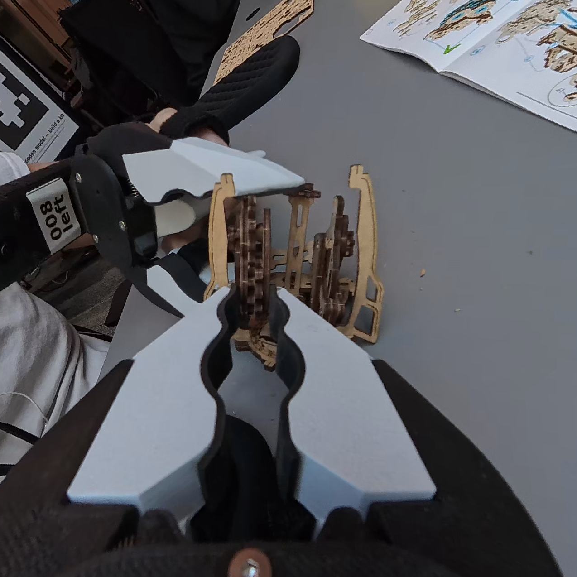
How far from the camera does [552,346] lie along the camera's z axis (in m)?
0.135

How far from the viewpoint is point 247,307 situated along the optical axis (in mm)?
150

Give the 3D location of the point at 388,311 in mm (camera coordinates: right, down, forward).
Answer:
(47, 12, 179)

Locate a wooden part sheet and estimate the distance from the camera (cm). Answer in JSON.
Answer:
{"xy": [273, 20], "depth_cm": 61.0}

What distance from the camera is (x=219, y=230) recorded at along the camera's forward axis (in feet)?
0.481

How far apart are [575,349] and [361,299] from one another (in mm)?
73

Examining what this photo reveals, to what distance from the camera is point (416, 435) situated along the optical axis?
7.5cm

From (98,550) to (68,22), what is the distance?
1453 millimetres

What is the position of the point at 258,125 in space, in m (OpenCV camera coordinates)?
(-0.035, -0.173, 0.408)

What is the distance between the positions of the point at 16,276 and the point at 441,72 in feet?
0.974

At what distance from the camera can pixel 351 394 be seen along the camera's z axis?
0.084 metres

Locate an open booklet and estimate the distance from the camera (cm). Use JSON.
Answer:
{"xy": [551, 25], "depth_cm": 23.0}

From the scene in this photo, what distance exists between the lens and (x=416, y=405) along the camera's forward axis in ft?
0.271

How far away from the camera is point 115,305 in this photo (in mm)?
640

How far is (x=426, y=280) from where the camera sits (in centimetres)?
17.9
